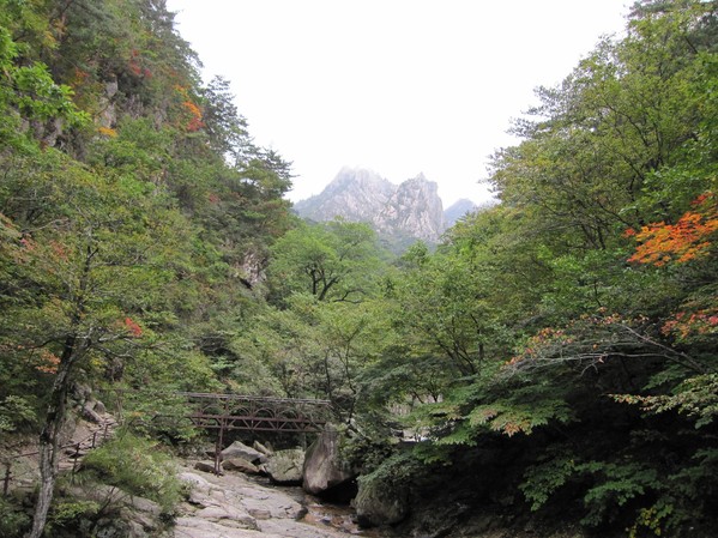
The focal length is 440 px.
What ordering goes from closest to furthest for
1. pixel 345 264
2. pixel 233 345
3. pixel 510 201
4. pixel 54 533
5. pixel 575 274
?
pixel 54 533
pixel 575 274
pixel 510 201
pixel 233 345
pixel 345 264

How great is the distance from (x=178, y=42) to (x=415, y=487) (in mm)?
34006

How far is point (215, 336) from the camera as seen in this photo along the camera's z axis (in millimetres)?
21599

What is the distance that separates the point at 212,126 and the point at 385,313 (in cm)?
3022

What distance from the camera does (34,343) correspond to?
6883mm

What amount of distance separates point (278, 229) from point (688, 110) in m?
26.2

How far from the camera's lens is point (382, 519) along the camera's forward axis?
12775 mm

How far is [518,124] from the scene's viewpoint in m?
24.1

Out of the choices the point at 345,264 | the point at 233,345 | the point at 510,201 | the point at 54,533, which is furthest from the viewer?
the point at 345,264

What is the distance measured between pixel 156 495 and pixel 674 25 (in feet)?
48.4

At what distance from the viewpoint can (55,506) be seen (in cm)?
697

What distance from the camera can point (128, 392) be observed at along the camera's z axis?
934 centimetres

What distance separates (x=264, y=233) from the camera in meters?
31.1

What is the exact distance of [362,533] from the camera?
40.9ft

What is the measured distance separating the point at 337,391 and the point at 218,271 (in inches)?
420

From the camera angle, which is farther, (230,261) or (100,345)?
(230,261)

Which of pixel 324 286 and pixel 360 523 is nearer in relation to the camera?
pixel 360 523

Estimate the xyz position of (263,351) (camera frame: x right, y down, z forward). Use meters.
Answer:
(-4.35, 3.75, 19.87)

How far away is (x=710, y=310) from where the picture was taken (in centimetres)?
585

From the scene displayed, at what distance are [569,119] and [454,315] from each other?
22.2 ft

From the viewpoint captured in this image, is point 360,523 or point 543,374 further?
point 360,523

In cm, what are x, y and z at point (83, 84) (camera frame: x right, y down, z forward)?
(-1112, -744, 1765)

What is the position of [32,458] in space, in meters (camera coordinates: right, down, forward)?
(-6.52, 3.79, 8.76)
